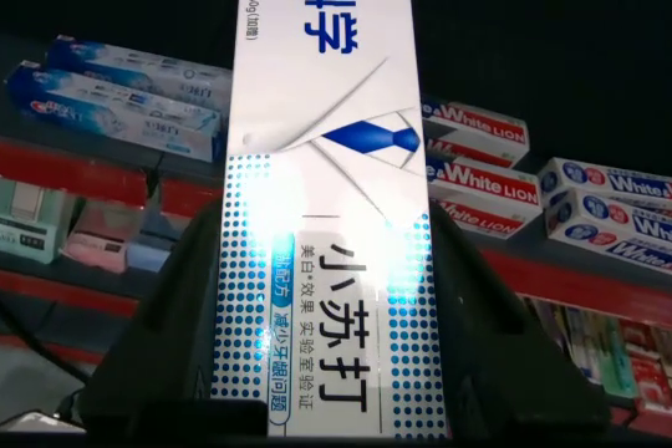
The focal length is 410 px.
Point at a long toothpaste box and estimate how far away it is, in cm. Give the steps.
Position in the image: (594, 223)
Opposite edges: (611, 256), (626, 205)
Apparent size = sqrt((626 - 611)^2 + (256 - 205)^2) = 53 px
Physical size: about 5.3 cm
Distance from the camera = focal length * physical size / apparent size = 410 * 5.3 / 53 = 41.0 cm
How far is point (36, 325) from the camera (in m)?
1.082
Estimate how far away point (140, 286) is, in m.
0.767
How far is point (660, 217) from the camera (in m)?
0.394
